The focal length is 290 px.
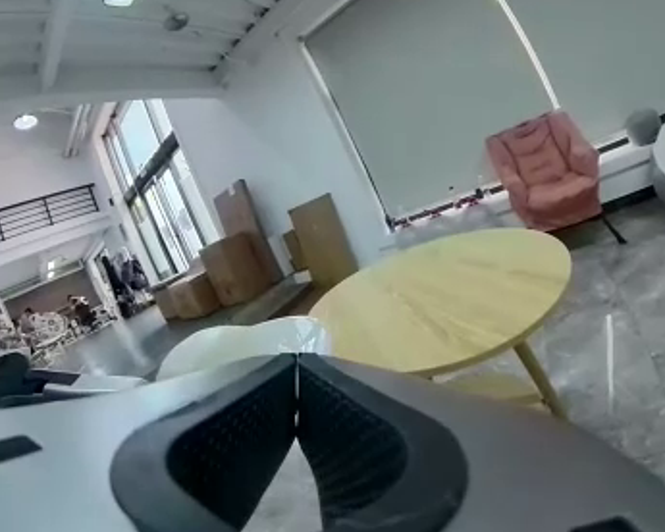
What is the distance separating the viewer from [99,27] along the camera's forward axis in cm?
129.0

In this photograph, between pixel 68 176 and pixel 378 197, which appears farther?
pixel 68 176

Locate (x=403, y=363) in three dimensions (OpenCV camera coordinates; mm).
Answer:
(100, 137, 409)

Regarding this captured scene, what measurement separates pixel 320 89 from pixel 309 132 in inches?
16.90

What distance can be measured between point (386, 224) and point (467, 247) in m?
2.02

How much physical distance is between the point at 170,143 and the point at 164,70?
7.311ft

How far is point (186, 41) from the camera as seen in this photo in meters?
2.01

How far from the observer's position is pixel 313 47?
235.7 cm

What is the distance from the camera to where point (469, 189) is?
7.421 feet

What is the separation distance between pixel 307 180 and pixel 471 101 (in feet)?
5.52

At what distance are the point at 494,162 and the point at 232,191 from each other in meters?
2.66

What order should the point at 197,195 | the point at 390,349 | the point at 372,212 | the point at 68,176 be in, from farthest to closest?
the point at 68,176 > the point at 197,195 > the point at 372,212 > the point at 390,349

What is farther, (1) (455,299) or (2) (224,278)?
(2) (224,278)

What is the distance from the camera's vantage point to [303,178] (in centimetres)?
288.8

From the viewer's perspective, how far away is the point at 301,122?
263.1cm

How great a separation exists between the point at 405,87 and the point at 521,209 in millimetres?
1370

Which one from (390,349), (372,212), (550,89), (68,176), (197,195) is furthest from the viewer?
(68,176)

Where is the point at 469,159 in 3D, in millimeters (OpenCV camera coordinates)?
(1120, -824, 2162)

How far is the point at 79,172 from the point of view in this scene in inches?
212.62

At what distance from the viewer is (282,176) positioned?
3.01m

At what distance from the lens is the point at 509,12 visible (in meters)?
1.50

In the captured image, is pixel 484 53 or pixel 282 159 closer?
pixel 484 53

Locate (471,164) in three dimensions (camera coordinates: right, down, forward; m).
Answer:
(1.135, -0.778, 2.172)
